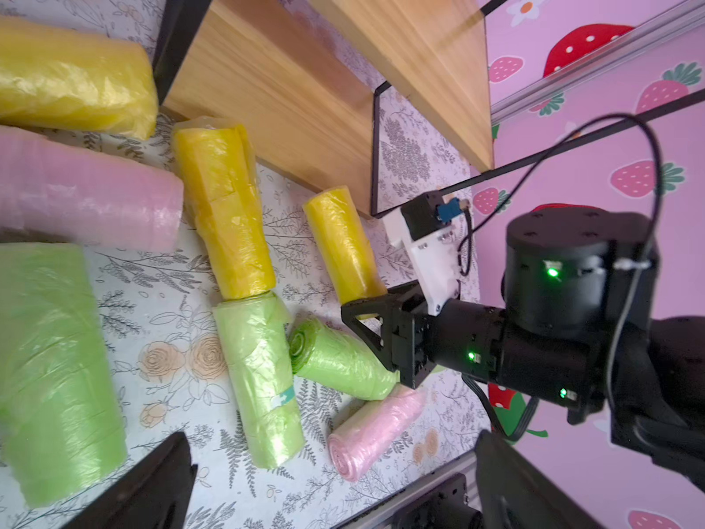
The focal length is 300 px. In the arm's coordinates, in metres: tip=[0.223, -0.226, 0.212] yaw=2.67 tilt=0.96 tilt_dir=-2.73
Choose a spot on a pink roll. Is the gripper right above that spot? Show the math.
Pink roll: pixel (7, 179)
Spot straight below the gripper: (173, 384)
Error right in the picture ≈ -0.106 m
Error up in the picture ≈ 0.113 m
Picture right, in the arm's axes = (cos(yaw), sin(yaw)) = (cos(2.67), sin(2.67)) = (-0.891, 0.454)
Picture up, in the arm's axes = (-sin(yaw), cos(yaw)) = (-0.454, -0.891)
Move = error right · picture right + error up · picture up = -0.106 · (-0.891, 0.454) + 0.113 · (-0.454, -0.891) = (0.043, -0.149) m
New position = tip + move = (0.223, -0.226) + (0.043, -0.149) = (0.266, -0.375) m
Distance to move = √(0.043² + (-0.149)²) = 0.155 m
Lined up (within 0.02 m)? 0.155 ≥ 0.02, so no
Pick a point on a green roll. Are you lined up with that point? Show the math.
Green roll: pixel (33, 337)
Spot straight below the gripper: (173, 384)
Error right in the picture ≈ -0.083 m
Error up in the picture ≈ 0.034 m
Picture right, in the arm's axes = (cos(yaw), sin(yaw)) = (cos(2.67), sin(2.67)) = (-0.891, 0.454)
Picture up, in the arm's axes = (-sin(yaw), cos(yaw)) = (-0.454, -0.891)
Move = error right · picture right + error up · picture up = -0.083 · (-0.891, 0.454) + 0.034 · (-0.454, -0.891) = (0.059, -0.068) m
New position = tip + move = (0.223, -0.226) + (0.059, -0.068) = (0.282, -0.294) m
Distance to move = √(0.059² + (-0.068)²) = 0.090 m
Lined up (within 0.02 m)? 0.090 ≥ 0.02, so no
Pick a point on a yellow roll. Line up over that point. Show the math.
Yellow roll: pixel (342, 241)
Spot straight below the gripper: (173, 384)
Error right in the picture ≈ 0.121 m
Error up in the picture ≈ 0.122 m
Picture right, in the arm's axes = (cos(yaw), sin(yaw)) = (cos(2.67), sin(2.67)) = (-0.891, 0.454)
Picture up, in the arm's axes = (-sin(yaw), cos(yaw)) = (-0.454, -0.891)
Move = error right · picture right + error up · picture up = 0.121 · (-0.891, 0.454) + 0.122 · (-0.454, -0.891) = (-0.163, -0.054) m
New position = tip + move = (0.223, -0.226) + (-0.163, -0.054) = (0.060, -0.280) m
Distance to move = √((-0.163)² + (-0.054)²) = 0.172 m
Lined up before moving (within 0.02 m)? 0.172 ≥ 0.02, so no
